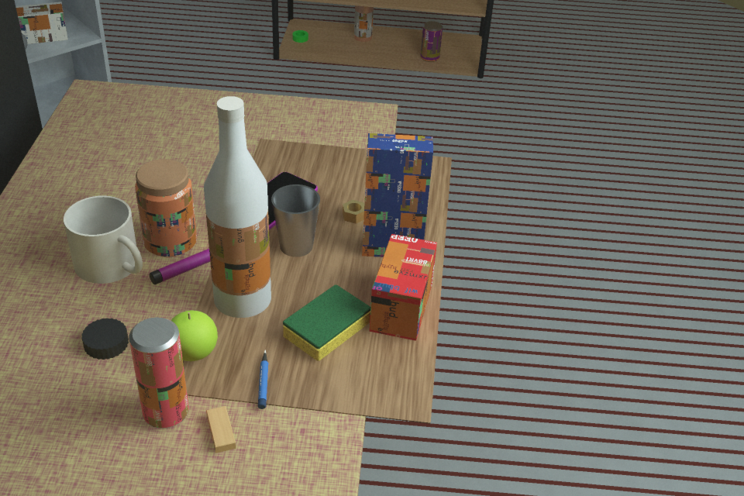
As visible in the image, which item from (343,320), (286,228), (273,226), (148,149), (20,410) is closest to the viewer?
(20,410)

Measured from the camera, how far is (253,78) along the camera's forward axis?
3.017m

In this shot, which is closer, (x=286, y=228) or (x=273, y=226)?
(x=286, y=228)

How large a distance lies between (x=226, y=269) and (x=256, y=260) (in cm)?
3.9

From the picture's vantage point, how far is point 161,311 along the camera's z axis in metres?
1.212

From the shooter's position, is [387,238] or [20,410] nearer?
[20,410]

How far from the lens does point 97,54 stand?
7.776 feet

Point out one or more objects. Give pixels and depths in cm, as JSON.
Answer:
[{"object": "marker", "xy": [180, 266], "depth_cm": 125.4}, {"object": "cap", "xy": [105, 339], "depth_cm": 114.5}]

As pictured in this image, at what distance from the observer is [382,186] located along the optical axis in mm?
1230

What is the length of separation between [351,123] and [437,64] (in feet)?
5.310

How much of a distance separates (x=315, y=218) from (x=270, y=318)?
157 mm

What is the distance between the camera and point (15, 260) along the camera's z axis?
1.276 m

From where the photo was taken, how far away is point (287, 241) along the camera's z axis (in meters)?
1.283

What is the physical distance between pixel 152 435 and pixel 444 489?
90.9cm

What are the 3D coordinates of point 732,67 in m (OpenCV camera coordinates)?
(1.257, -0.630, 3.220)

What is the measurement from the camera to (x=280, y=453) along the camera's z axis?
3.432ft

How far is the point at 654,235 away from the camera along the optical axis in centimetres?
248.1

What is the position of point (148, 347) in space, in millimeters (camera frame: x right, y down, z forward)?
(-237, 106, 980)
